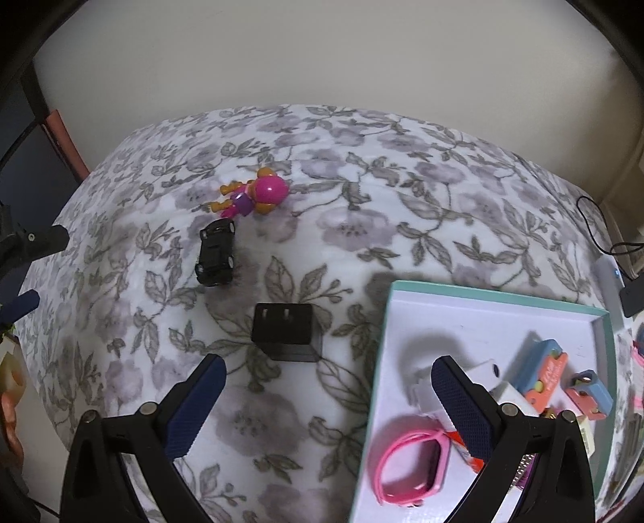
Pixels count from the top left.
Can you measure point x=514, y=266 to the grey floral bedspread seen at x=362, y=193? Give it in millimetres. Just the number. 188
Are the camera and point x=180, y=336 separated by more than 400mm? (Y/N) N
Depth reading at point x=382, y=245? Give it in millimetres. Just the number. 229
Guess how far point x=244, y=295 is from the lens. Give it in millimetres. Just the number. 213
Find the distance between the grey floral bedspread seen at x=362, y=193 and the camera. Give it in millimetres. Just the number. 258
Please report the distance between the lens and point x=514, y=266. Give it in millimetres. Just the number. 210
